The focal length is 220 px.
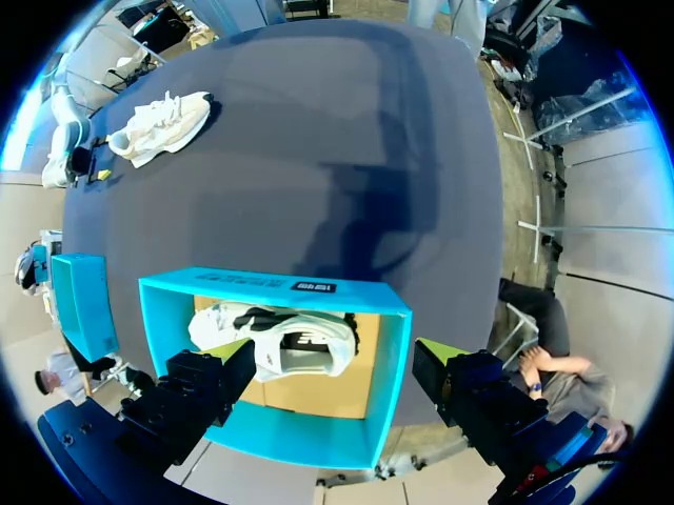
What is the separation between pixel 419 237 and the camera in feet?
1.143

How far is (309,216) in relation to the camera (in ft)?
1.163

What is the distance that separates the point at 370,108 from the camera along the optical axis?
1.098 ft

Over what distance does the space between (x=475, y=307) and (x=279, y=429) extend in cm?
43.7

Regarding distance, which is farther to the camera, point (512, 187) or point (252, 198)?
point (512, 187)

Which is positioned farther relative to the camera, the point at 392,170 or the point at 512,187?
the point at 512,187

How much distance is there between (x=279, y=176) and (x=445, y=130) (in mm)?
318

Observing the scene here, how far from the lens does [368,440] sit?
29.6cm

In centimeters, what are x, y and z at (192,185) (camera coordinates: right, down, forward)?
(-28.5, -14.3, 36.1)

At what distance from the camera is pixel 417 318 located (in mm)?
359

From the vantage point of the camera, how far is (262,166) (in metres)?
0.352

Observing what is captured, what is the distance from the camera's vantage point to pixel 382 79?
32.7 cm

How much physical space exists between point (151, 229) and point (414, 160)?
562 mm

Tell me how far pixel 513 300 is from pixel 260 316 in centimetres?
127.5

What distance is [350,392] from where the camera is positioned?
370 millimetres

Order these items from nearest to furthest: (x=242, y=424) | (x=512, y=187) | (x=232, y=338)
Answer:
(x=232, y=338) → (x=242, y=424) → (x=512, y=187)

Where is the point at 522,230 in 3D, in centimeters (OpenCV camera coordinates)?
(120.7, -17.2, 105.2)

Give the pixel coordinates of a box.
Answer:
(274,282)
